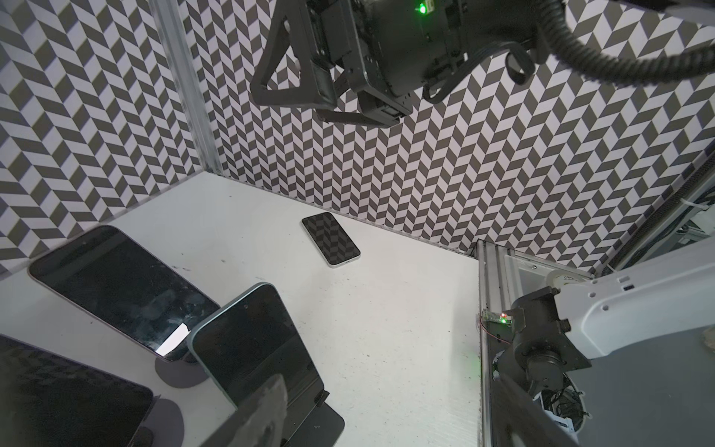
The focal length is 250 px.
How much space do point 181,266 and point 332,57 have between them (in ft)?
1.432

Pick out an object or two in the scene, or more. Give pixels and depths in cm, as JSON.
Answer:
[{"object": "black phone stand", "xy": [323, 420], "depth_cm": 29.9}]

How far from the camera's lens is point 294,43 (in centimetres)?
15.5

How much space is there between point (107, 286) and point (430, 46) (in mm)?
357

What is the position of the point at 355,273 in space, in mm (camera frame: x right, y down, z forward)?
(-55, 54, 473)

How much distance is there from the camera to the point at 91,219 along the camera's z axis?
46.1 cm

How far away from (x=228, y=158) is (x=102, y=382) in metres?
0.576

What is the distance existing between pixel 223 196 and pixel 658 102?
82.8cm

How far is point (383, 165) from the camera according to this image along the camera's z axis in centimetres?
57.4

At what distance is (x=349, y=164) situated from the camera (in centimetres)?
58.9

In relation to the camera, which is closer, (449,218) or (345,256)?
(345,256)

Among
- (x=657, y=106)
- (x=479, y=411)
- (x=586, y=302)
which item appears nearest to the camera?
(x=586, y=302)

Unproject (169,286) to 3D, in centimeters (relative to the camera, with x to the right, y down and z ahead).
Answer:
(-24.7, 4.6, 28.5)

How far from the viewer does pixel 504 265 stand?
55.9 cm

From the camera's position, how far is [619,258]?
0.532m

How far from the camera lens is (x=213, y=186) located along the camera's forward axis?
58.5cm

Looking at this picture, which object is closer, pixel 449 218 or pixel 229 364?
pixel 229 364

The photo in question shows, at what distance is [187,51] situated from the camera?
0.521m
